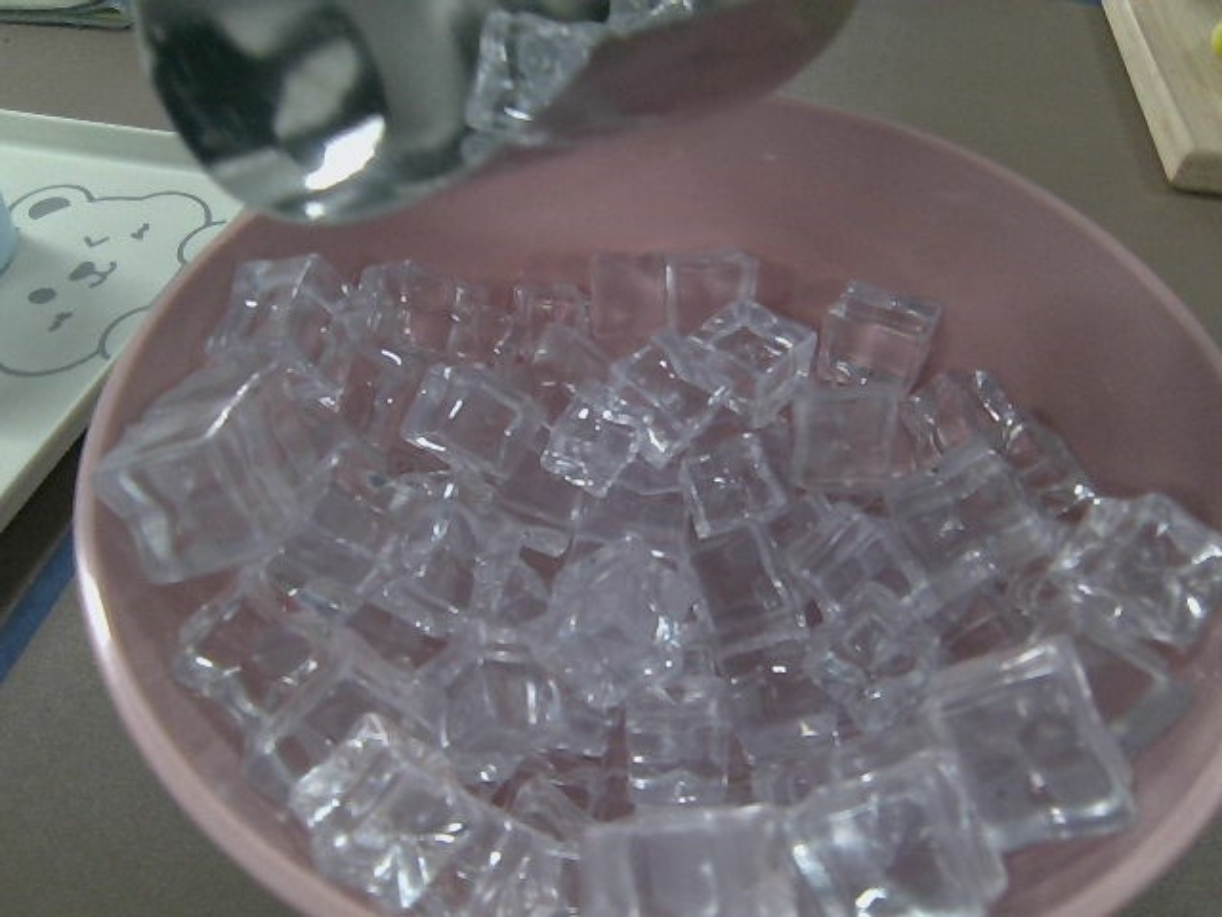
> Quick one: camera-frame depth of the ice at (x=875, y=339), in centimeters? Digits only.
22.1
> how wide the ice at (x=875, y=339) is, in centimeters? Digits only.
2.6
